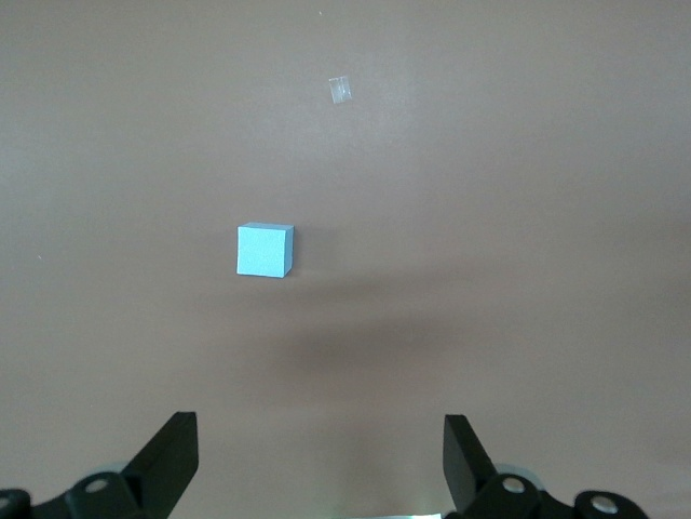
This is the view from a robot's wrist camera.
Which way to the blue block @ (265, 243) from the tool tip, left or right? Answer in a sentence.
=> That's left.
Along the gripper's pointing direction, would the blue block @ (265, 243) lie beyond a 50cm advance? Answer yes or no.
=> no
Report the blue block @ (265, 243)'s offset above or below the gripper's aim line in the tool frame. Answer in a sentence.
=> Move 5.6cm up.
